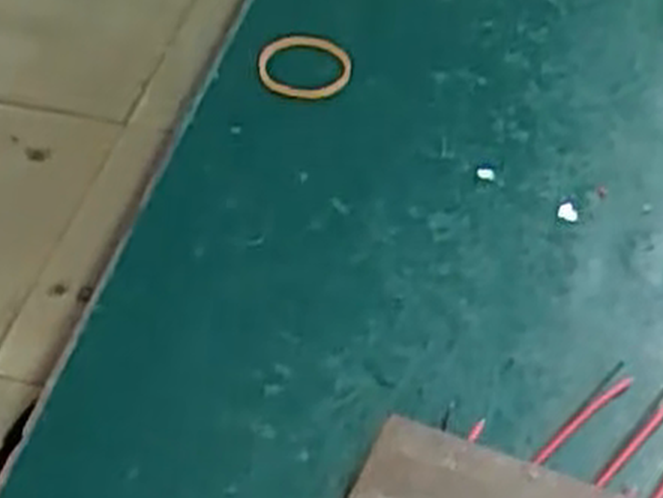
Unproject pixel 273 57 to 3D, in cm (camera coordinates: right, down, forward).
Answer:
(-2.0, -6.8, 42.2)

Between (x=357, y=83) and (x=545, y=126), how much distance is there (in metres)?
0.069

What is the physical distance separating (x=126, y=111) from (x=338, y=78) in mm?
986

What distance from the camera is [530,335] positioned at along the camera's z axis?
0.347 m

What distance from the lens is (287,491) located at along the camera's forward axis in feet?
1.018

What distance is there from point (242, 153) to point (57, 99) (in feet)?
3.478

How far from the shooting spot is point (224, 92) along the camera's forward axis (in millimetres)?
418

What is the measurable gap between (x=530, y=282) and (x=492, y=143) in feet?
0.205

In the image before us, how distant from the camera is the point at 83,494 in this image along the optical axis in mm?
309

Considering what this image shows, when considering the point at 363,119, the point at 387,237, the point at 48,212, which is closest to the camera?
the point at 387,237

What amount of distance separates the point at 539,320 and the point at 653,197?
0.069m

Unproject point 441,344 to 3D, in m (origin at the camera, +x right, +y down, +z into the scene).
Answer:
(0.032, 0.028, 0.344)

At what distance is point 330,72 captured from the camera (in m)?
0.430

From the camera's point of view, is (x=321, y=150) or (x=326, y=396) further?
(x=321, y=150)

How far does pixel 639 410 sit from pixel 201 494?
4.79 inches

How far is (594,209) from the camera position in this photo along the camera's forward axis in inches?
15.10

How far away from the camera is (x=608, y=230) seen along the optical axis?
0.378 m

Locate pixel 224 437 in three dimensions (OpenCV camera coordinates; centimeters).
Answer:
(-2.9, 5.0, 32.2)

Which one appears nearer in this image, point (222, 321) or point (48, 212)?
point (222, 321)

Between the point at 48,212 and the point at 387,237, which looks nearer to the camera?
the point at 387,237

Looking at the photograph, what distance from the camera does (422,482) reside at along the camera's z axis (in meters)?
0.291

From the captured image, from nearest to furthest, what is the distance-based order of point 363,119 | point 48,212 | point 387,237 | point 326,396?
point 326,396 < point 387,237 < point 363,119 < point 48,212

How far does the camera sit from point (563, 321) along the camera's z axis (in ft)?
1.149
